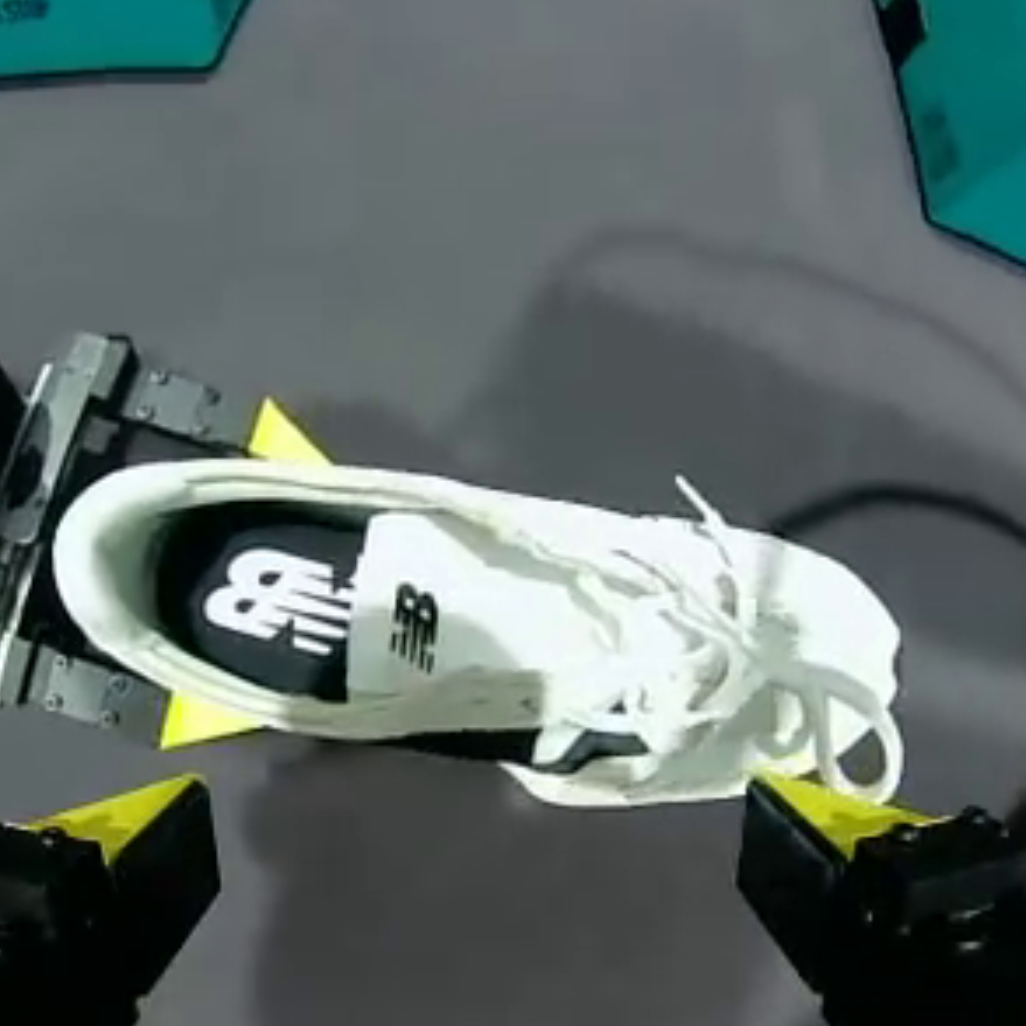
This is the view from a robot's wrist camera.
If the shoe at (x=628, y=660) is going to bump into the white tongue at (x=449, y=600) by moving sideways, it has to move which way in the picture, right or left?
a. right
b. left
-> b
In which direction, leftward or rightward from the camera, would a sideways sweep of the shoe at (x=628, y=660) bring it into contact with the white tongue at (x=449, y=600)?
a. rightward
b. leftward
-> b
